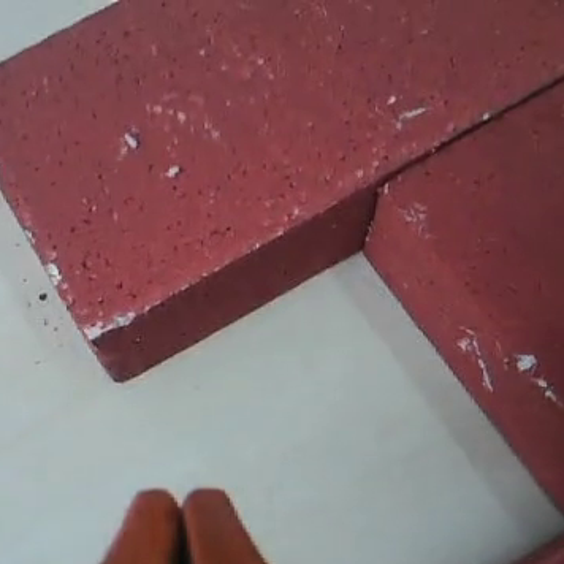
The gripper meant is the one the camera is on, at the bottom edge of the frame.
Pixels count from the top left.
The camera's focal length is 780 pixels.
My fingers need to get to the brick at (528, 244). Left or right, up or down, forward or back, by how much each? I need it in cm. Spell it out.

Right by eleven centimetres / up by one centimetre / forward by fifteen centimetres.

